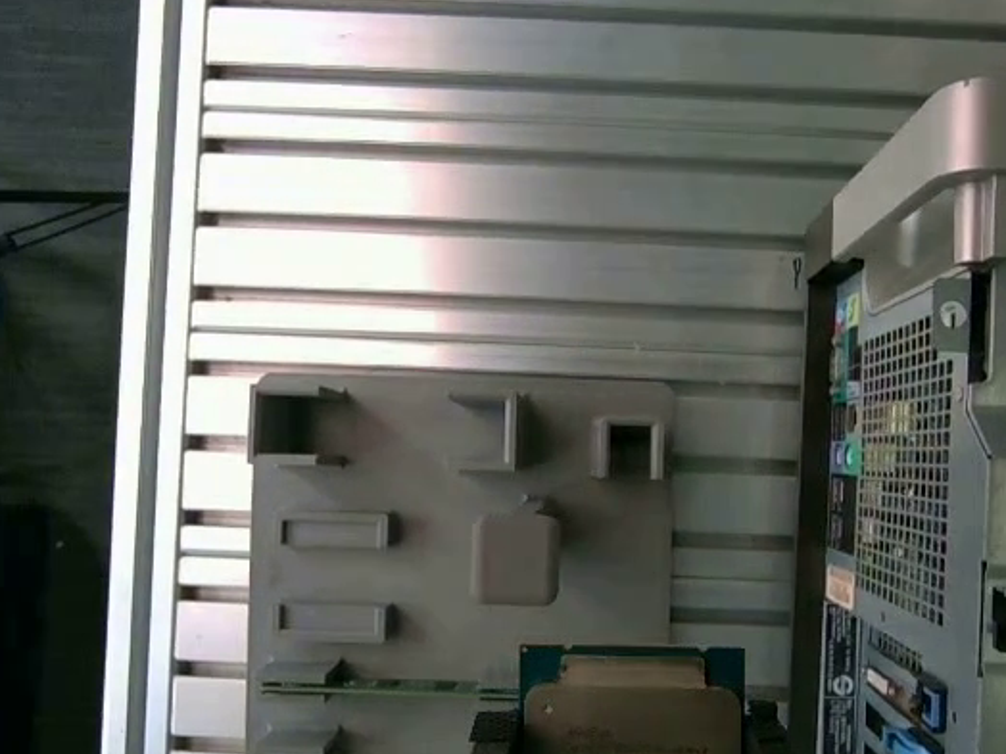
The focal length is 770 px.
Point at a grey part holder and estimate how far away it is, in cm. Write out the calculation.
Position in the image: (440, 530)
Edge pixels: (252, 573), (671, 578)
Apparent size = √((671 - 252)² + (578 - 573)²) = 419 px
True size ≈ 21.7 cm
Distance = focal length × true size / apparent size = 770 × 21.7 / 419 = 39.9 cm
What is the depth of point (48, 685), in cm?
124.7
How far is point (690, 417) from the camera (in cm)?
40.3
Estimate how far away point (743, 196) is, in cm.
40.5
